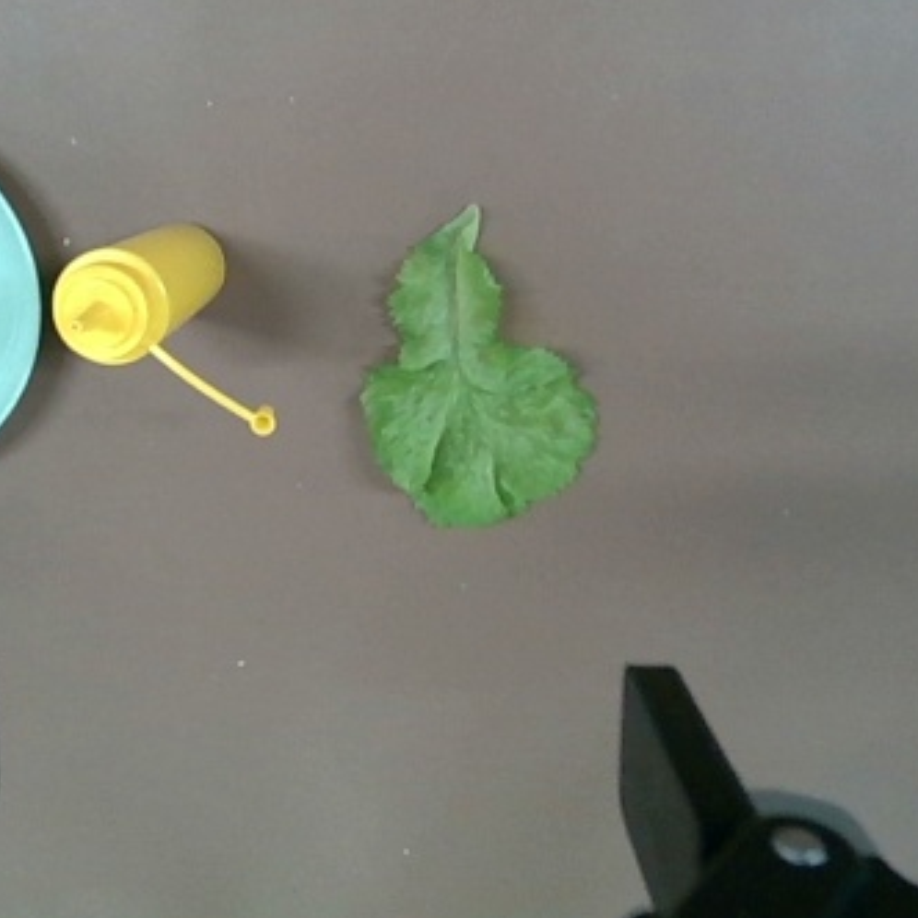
Q1. How far forward until the jaws are level with the green lettuce leaf @ (x=482, y=421)? Answer in inches.
A1. 15.7 inches

Q2. How far forward until the jaws are level with the yellow squeeze bottle @ (x=125, y=294)? Answer in inches.
A2. 10.2 inches

Q3. distance left right from fingers to the yellow squeeze bottle @ (x=125, y=294)? Answer in inches.
A3. 3.5 inches left

Q4. how far left or right do the fingers have to go to be in line with the green lettuce leaf @ (x=482, y=421)
Answer in inches.
A4. 2.5 inches right

